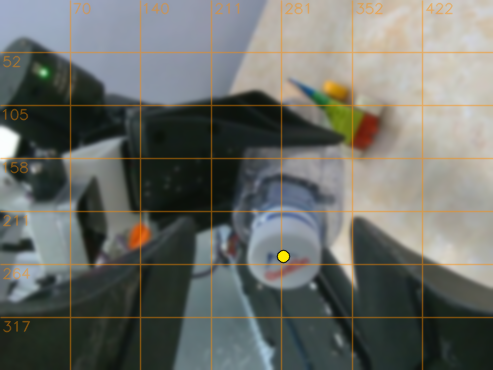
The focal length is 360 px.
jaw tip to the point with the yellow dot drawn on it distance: 1.5cm
